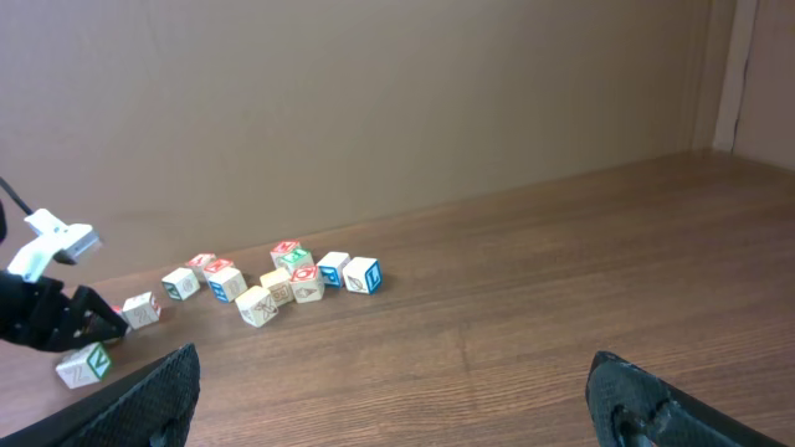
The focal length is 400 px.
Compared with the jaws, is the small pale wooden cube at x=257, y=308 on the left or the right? Left
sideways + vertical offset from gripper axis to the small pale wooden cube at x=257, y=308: Left by 5.9 inches; down by 7.7 inches
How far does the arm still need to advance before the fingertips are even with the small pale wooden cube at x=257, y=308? 11.3 inches
